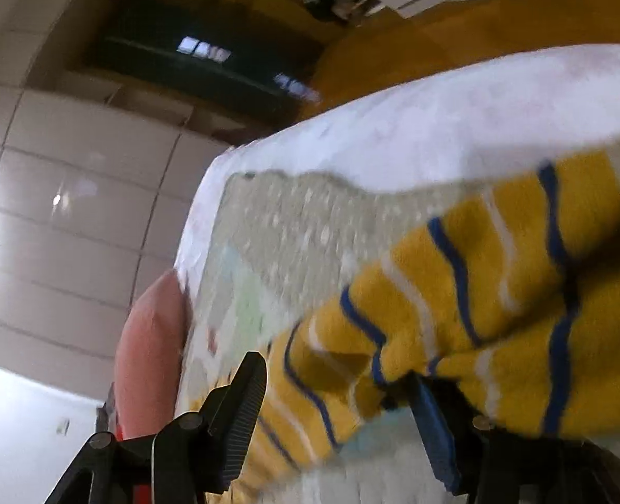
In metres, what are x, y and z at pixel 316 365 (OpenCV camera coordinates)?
(0.002, 0.044, 0.118)

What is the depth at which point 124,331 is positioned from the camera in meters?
0.59

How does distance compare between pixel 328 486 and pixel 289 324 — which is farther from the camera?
pixel 289 324

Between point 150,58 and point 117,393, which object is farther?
point 150,58

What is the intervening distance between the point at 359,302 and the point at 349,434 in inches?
2.27

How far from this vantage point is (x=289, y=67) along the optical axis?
275.9cm

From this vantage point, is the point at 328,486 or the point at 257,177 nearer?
the point at 328,486

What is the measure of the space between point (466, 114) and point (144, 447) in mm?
162

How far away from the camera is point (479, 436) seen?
0.06m

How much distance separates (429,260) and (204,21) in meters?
3.16

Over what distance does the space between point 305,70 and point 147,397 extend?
2785mm

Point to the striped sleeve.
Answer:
(522, 292)

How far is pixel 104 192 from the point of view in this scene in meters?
1.78

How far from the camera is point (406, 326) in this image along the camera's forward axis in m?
0.09

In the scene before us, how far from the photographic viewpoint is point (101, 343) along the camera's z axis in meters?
1.94

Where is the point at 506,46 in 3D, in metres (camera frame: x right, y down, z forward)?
(0.604, -0.678, 0.718)

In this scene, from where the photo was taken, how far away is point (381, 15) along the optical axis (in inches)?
58.67

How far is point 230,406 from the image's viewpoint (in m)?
0.08
